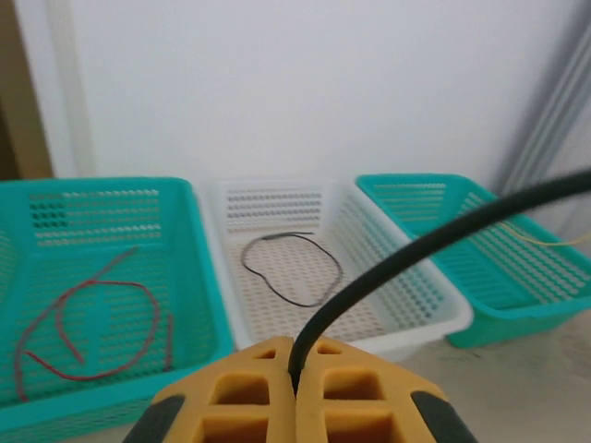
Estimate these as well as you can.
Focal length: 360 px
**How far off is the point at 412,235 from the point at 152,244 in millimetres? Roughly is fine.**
390

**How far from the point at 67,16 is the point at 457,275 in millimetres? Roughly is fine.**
717

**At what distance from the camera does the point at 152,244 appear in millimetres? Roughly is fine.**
561

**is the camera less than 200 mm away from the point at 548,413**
no

